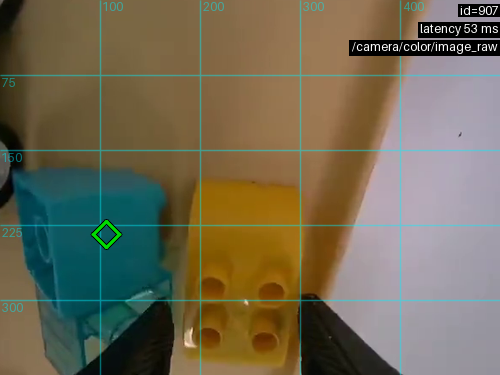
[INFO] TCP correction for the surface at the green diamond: Left by 0.03 meters, up by 0.02 meters
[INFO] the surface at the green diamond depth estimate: 0.09 meters
